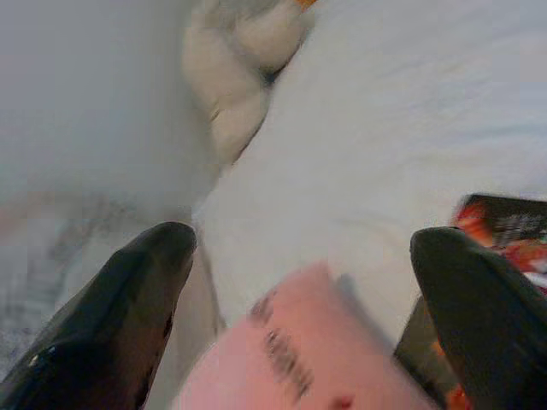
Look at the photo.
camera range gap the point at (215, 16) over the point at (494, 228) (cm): 66
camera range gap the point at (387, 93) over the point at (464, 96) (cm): 13
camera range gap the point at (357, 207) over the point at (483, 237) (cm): 17
